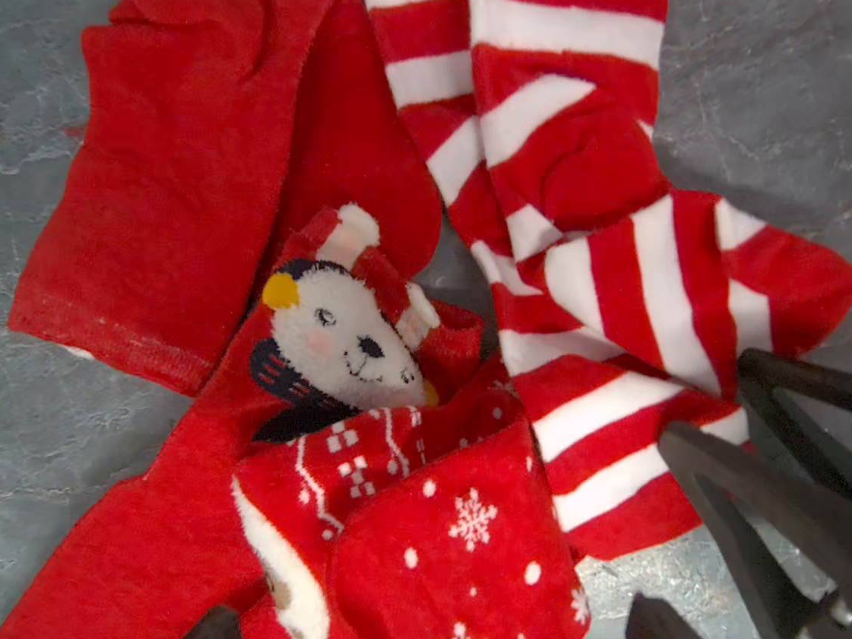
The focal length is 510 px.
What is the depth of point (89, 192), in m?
0.174
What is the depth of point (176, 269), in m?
0.170
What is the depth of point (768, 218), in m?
0.194
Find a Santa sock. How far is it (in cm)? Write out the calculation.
Pixel: (243, 119)
Endpoints: (85, 139), (437, 232)
Size in pixels = √((437 − 85)² + (232 − 139)²) = 364 px
Physical size ≈ 12.5 cm
Distance from the camera = focal length × physical size / size in pixels = 510 × 12.5 / 364 = 17.5 cm
